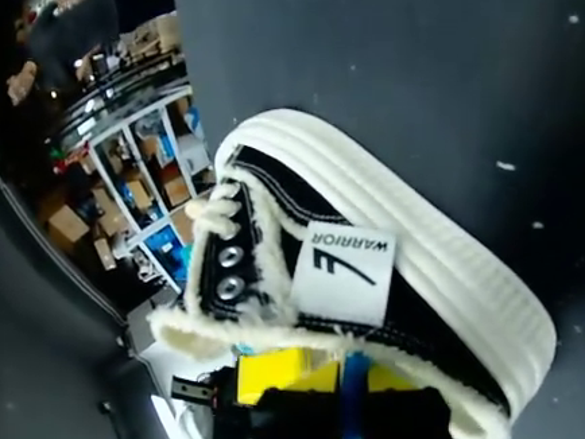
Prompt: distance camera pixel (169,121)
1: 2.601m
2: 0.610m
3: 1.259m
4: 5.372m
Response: 1

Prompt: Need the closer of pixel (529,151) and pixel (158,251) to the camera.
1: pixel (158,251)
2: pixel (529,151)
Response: 2

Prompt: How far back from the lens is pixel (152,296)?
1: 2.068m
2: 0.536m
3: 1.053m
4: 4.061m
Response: 4

